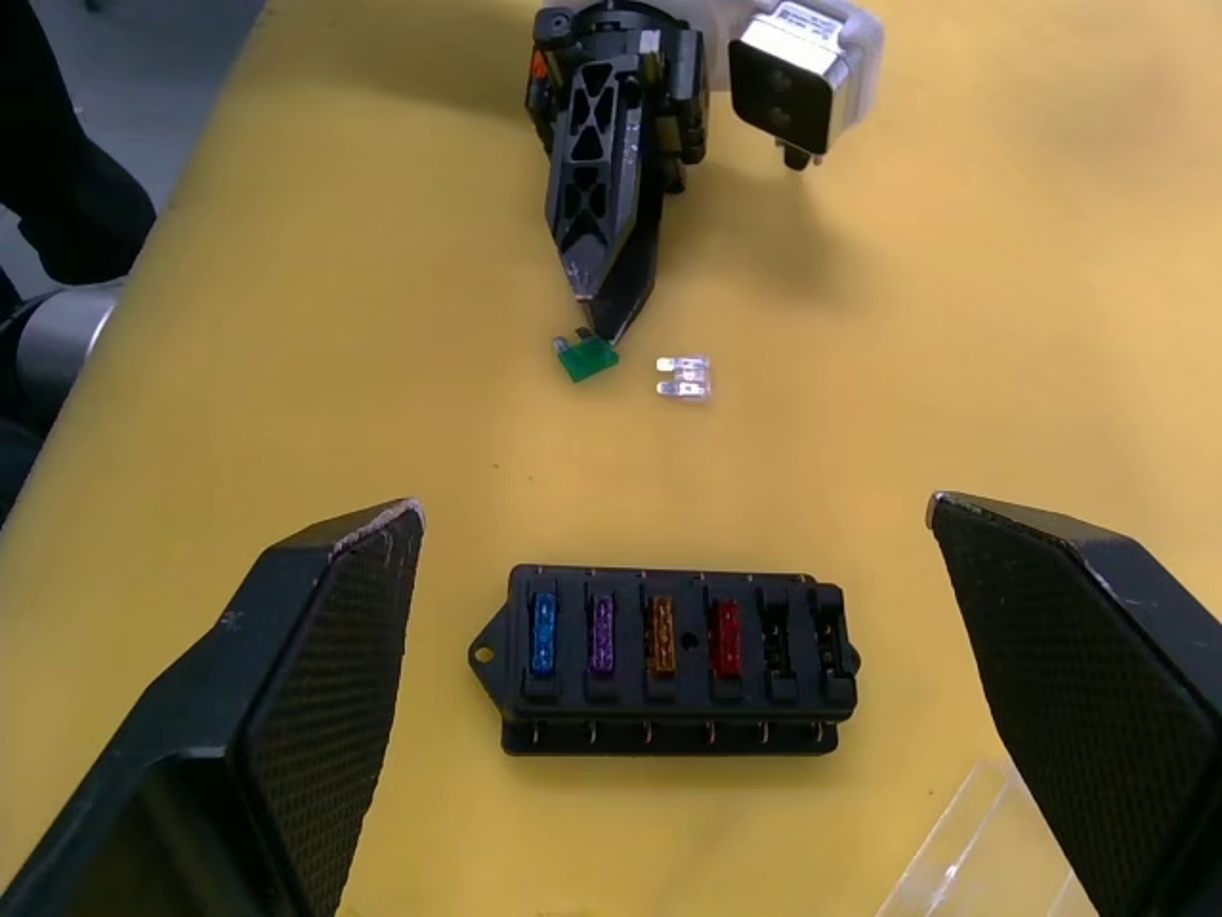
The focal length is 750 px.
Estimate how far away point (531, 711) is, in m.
0.184
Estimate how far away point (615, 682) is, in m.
0.187
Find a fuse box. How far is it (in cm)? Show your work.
Location: (667, 660)
Opposite edges: (470, 660), (858, 660)
Span in the image = 858 - 470 = 388 px
Actual span ~ 10.2 cm
Distance = focal length * actual span / span in the image = 750 * 10.2 / 388 = 19.7 cm
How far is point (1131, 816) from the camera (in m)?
0.064
